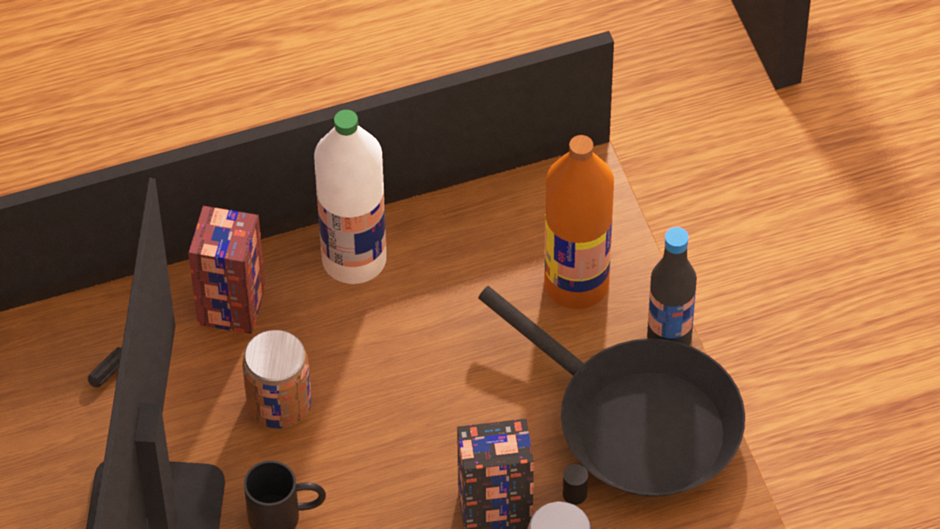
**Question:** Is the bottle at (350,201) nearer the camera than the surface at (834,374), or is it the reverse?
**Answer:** The bottle at (350,201).

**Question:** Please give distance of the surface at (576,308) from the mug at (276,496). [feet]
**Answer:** About 1.6 feet.

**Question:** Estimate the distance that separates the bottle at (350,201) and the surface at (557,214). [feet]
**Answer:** About 0.9 feet.

